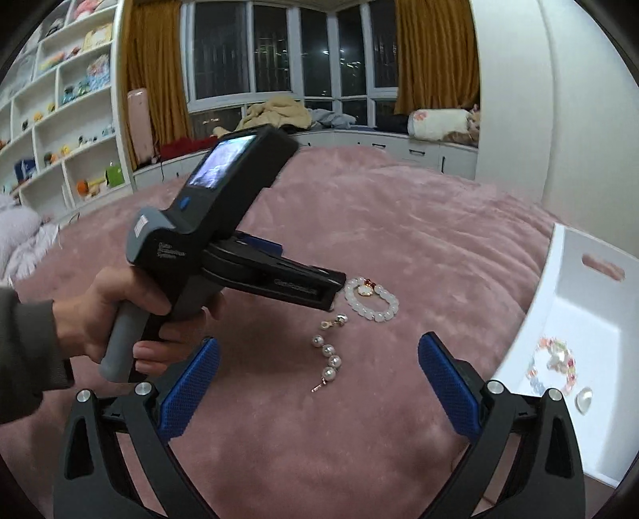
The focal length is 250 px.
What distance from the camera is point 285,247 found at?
35.7cm

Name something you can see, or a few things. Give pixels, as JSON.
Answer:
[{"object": "tray", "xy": [579, 304]}, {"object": "coloured bead bracelet", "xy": [553, 365]}]

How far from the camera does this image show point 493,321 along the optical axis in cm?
20.6

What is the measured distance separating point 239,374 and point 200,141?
1.837m

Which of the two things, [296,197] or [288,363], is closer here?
[288,363]

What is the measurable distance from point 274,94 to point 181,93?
101.0 centimetres

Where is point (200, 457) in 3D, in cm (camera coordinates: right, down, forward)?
(-9.2, 15.0, 12.9)

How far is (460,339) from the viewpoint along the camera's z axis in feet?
0.646

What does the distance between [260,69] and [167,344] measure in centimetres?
275.2

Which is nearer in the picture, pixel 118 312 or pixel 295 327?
pixel 118 312

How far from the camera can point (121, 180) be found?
3.053 feet

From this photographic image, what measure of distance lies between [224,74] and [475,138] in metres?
2.223

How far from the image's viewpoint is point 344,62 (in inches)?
85.36

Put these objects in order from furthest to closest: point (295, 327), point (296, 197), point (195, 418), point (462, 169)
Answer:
point (462, 169) → point (296, 197) → point (295, 327) → point (195, 418)

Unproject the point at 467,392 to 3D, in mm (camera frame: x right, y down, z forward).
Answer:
(51, 43, 64)

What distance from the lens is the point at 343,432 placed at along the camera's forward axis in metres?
0.147

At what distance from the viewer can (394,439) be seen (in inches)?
5.30

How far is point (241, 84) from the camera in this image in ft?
6.076
